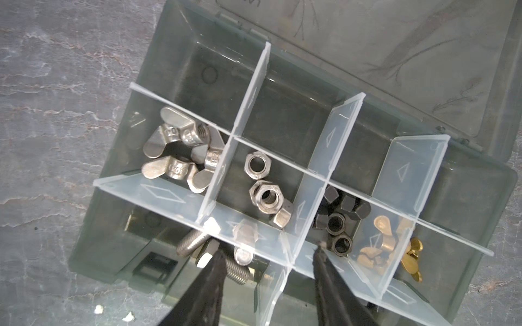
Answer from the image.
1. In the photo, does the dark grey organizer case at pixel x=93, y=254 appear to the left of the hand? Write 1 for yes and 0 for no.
1
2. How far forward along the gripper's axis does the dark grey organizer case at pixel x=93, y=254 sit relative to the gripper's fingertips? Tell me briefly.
3.6 cm more.
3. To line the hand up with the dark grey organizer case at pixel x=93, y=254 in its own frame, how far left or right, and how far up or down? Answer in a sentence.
Move 13.4 cm to the left and 4.0 cm down.
